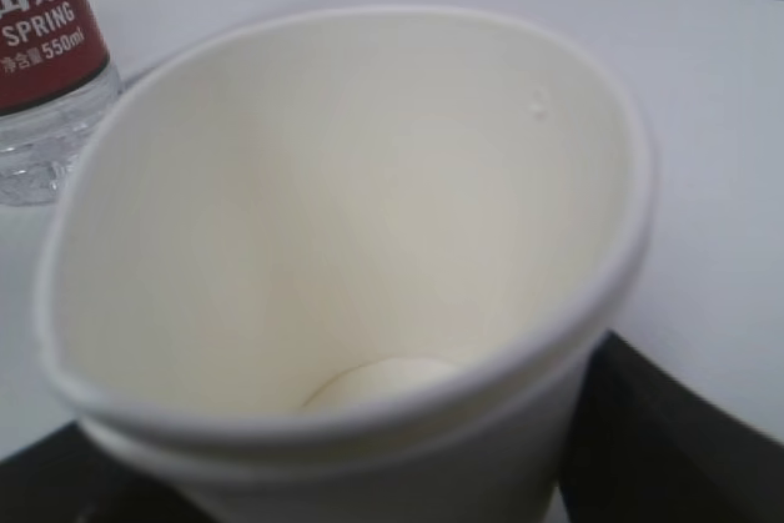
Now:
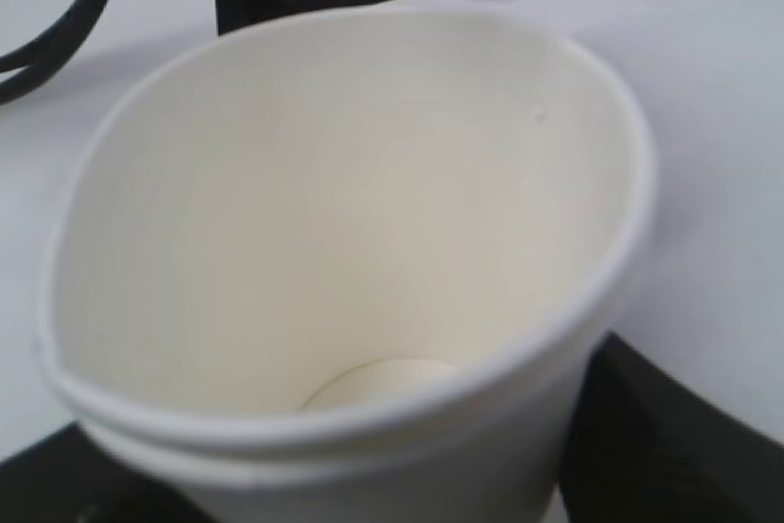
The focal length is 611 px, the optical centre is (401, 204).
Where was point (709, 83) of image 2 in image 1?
[279, 17]
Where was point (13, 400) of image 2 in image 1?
out of view
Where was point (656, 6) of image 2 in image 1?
out of view
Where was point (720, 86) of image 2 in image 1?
[287, 18]
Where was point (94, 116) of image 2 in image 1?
out of view
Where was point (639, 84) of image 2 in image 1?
[222, 27]
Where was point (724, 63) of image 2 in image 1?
[294, 1]
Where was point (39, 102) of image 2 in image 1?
out of view
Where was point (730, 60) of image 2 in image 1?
out of view
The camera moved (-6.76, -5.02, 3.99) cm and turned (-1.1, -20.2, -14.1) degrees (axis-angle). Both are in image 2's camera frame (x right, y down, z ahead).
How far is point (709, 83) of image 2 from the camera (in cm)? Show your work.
Same point in image 1: (279, 17)
Lens distortion: small
Without the rotation = (279, 17) rotated by (1.1, 20.2, 14.1) degrees = (546, 5)
Shift in x = 546 - 709 = -163 px
Pixels from centre = 546 - 401 = 145 px
Depth = (focal length × move right - pixels from centre × move ahead) / shift = (611 × (-6.76) - 145 × 3.99) / (-163) = (-4130.36 - 578.55) / (-163) = -4708.91 / (-163) = 28.9 cm
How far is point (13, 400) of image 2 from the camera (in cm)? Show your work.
Same point in image 1: out of view, so can't triangulate
Depth by eye ≈ 18.9 cm
